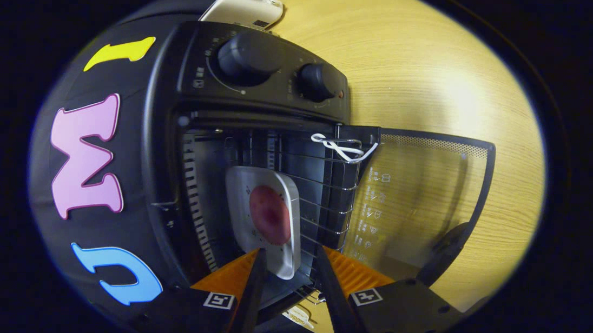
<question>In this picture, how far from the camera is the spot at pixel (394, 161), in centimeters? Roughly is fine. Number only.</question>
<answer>16</answer>
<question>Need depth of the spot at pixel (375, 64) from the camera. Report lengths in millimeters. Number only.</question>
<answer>150</answer>
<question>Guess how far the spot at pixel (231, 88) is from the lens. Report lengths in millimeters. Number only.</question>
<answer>80</answer>
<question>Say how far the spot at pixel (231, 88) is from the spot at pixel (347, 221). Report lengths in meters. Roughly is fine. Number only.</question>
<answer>0.17</answer>
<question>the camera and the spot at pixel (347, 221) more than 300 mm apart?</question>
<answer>No</answer>
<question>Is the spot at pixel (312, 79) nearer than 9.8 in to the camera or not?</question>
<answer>Yes</answer>
